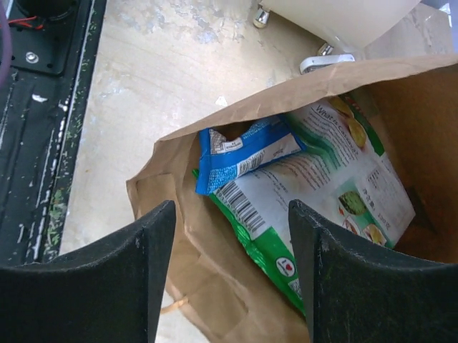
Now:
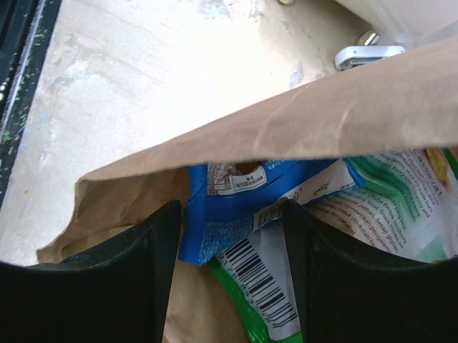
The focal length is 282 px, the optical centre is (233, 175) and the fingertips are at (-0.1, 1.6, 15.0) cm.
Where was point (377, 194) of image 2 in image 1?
[313, 153]
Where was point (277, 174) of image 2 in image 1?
[249, 141]
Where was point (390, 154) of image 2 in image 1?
[323, 130]
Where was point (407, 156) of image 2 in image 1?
[333, 131]
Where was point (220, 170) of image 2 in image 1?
[217, 140]
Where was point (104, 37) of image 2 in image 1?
[129, 62]
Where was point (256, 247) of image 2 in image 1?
[240, 186]
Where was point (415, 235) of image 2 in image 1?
[336, 176]
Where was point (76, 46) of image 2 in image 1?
[112, 70]
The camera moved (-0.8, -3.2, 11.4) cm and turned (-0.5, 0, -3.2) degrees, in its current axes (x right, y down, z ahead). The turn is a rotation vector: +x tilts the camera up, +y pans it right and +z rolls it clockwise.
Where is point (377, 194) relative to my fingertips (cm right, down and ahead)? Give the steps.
Same point in image 1: (313, 153)
Lens distortion: small
Corrected for the turn = (313, 153) rotated by (0.5, 0, 3.2) degrees = (314, 155)
Disparity in x = 314 − 377 = -63 px
Pixels from centre = 314 − 233 = 81 px
Depth = (focal length × move right − pixels from centre × move ahead) ÷ disparity = (282 × (-0.8) − 81 × 11.4) ÷ (-63) = (-225.6 − 923.4) ÷ (-63) = -1149 ÷ (-63) = 18.2 cm
Right of the camera = (x − centre x) × depth ÷ focal length = (377 − 233) × 18.2 ÷ 282 = 9.3 cm
Down from the camera = (y − centre y) × depth ÷ focal length = (194 − 175) × 18.2 ÷ 282 = 1.2 cm
Offset = (right, down, depth) − fingertips = (9.3, 1.2, 18.2) − (-0.1, 1.6, 15.0) = (9.4, -0.4, 3.2) cm
Is that point where the fingertips would close? no
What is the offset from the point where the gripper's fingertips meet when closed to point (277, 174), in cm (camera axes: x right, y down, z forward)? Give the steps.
Same point in image 1: (249, 141)
Lens distortion: small
Corrected for the turn = (249, 141) rotated by (0.5, 0, 3.2) degrees = (251, 139)
Disparity in y = 139 − 174 = -35 px
Pixels from centre = 139 − 175 = -36 px
Depth = (focal length × move down − pixels from centre × move ahead) ÷ disparity = (282 × (-3.2) − (-36) × 11.4) ÷ (-35) = (-902.4 − (-410.4)) ÷ (-35) = -492 ÷ (-35) = 14.1 cm
Right of the camera = (x − centre x) × depth ÷ focal length = (277 − 233) × 14.1 ÷ 282 = 2.2 cm
Down from the camera = (y − centre y) × depth ÷ focal length = (174 − 175) × 14.1 ÷ 282 = 0.0 cm
Offset = (right, down, depth) − fingertips = (2.2, 0.0, 14.1) − (-0.1, 1.6, 15.0) = (2.3, -1.6, -0.9) cm
Is that point where the fingertips would close? maybe
